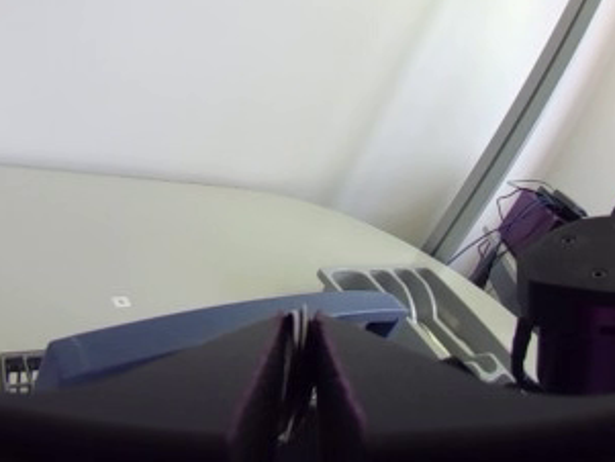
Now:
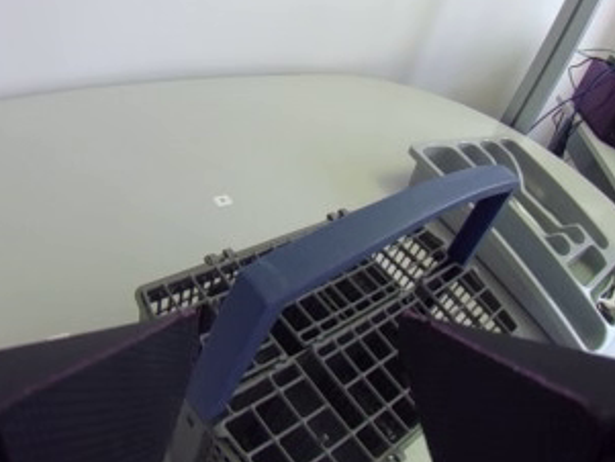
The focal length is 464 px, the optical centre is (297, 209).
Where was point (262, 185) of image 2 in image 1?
[163, 291]
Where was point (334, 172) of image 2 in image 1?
[238, 287]
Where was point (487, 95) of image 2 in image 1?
[410, 223]
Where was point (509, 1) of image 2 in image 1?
[442, 129]
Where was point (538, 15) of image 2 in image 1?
[471, 141]
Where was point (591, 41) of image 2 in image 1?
[522, 172]
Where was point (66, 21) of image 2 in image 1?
[1, 93]
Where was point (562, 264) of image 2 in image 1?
hidden
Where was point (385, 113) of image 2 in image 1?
[301, 233]
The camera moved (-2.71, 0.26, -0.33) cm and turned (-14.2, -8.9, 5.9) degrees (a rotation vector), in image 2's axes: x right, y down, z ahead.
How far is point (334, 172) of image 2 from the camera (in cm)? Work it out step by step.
Same point in image 1: (238, 287)
Lens distortion: small
Without the rotation = (238, 287) rotated by (14.2, 8.9, -5.9) degrees = (313, 173)
Disparity in x = 313 - 334 = -21 px
Pixels from centre = 313 - 297 = 16 px
Depth = (focal length * move right - pixels from centre * move ahead) / disparity = (464 * (-2.71) - 16 * (-0.33)) / (-21) = (-1257.44 - (-5.28)) / (-21) = -1252.16 / (-21) = 59.6 cm
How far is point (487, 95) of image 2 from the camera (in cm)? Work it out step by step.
Same point in image 1: (410, 223)
Lens distortion: too large to triangulate
Depth by eye ≈ 128.8 cm
